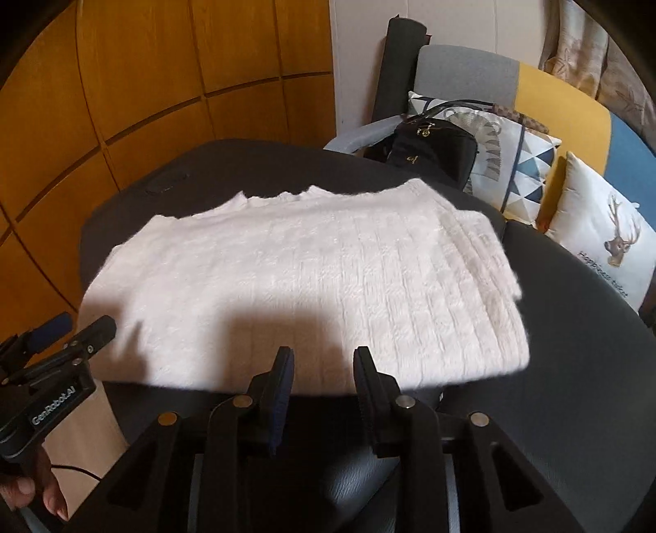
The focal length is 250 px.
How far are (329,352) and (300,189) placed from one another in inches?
10.54

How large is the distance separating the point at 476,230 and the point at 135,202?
62.6 cm

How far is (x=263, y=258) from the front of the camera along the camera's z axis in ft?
0.717

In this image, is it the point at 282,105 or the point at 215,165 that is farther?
the point at 282,105

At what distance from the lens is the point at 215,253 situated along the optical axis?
232mm

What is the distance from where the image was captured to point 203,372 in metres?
0.165

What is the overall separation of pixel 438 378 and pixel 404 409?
0.104 m

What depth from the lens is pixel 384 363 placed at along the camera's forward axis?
0.160m

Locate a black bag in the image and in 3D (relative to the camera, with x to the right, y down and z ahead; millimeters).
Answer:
(435, 152), at (317, -376, 583)

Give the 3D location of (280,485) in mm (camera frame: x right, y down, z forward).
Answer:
(-27, 126, 120)

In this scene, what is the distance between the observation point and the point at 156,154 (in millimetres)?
597

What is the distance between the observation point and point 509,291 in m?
0.185

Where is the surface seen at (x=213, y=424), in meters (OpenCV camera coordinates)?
(-0.034, 0.043, 0.063)

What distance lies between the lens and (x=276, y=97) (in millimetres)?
830

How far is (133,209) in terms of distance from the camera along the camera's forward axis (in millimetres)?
396

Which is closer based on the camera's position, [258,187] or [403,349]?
[403,349]

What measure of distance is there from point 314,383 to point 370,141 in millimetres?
689

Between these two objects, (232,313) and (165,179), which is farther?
(165,179)

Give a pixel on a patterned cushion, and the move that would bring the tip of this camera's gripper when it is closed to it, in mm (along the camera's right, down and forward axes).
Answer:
[515,163], offset (553, -387, 365)

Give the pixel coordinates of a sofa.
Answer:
(574, 123)
